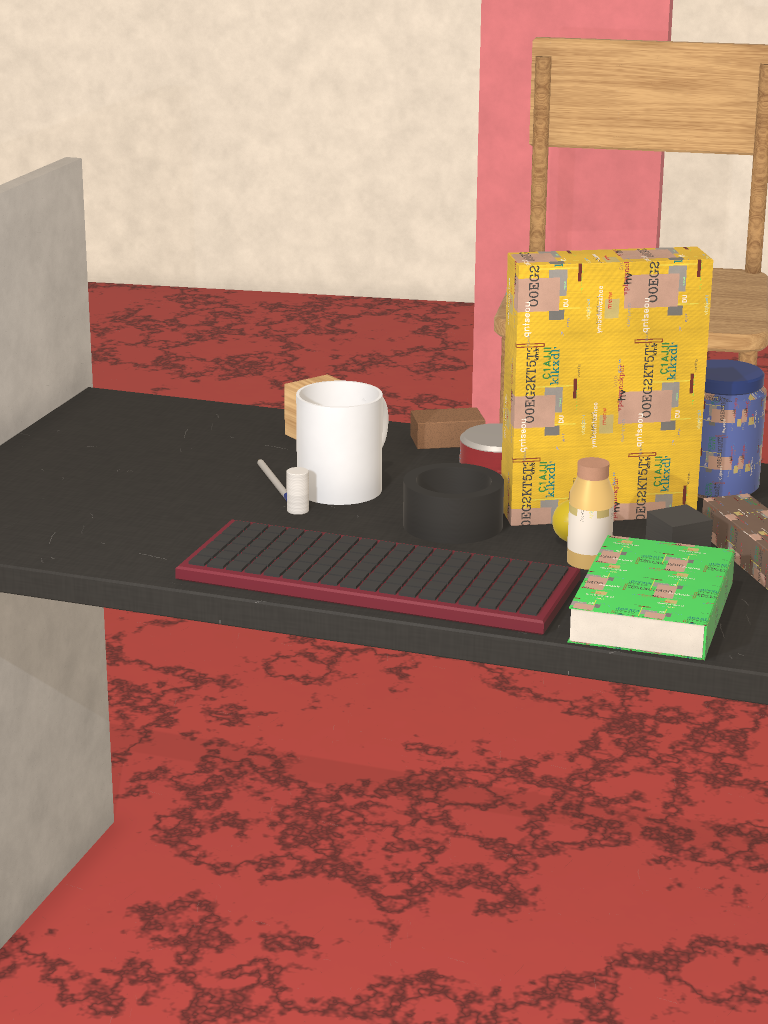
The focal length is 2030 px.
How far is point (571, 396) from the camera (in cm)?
200.1
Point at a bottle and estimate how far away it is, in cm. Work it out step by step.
Position in the image: (589, 512)
Endpoints: (569, 512), (613, 514)
Apparent span = sqrt((613 - 569)^2 + (514 - 512)^2) = 44 px
Physical span: about 4.2 cm
Depth = focal length * physical span / apparent span = 2030 * 4.2 / 44 = 193.8 cm
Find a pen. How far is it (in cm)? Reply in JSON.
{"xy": [273, 478], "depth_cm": 214.7}
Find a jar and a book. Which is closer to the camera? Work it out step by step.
Jar: pixel (731, 429), depth: about 207.9 cm
Book: pixel (652, 597), depth: about 179.8 cm
Comparison: 179.8 < 207.9
Answer: book
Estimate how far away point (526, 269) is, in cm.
194.6
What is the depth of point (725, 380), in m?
2.068
